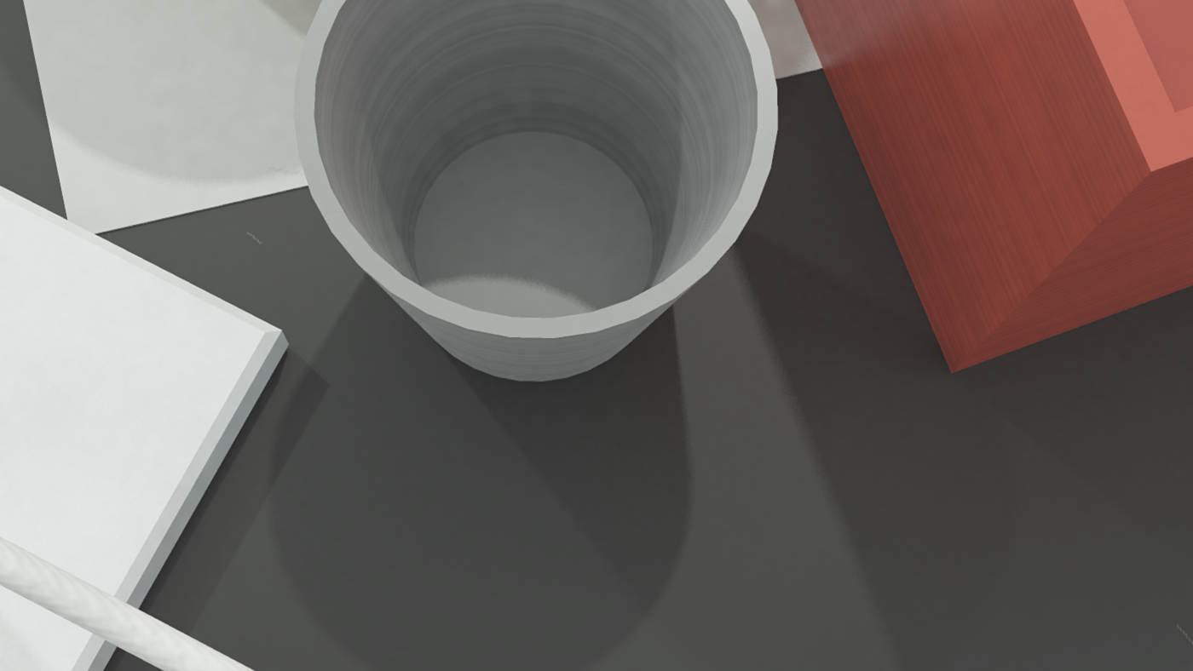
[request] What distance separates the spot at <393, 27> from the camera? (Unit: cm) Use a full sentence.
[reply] The depth of the spot at <393, 27> is 31.6 centimetres.
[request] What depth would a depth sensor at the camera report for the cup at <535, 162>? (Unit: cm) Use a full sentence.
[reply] Looking through the camera, the cup at <535, 162> is about 37.1 centimetres away.
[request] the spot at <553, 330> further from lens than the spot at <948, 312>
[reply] no
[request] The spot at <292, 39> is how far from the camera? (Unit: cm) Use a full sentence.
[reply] In this image, the depth of the spot at <292, 39> is roughly 37.9 centimetres.
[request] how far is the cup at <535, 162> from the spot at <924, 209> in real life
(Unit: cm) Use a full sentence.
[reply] The direct distance between the spot at <924, 209> and the cup at <535, 162> works out to 7.4 centimetres.
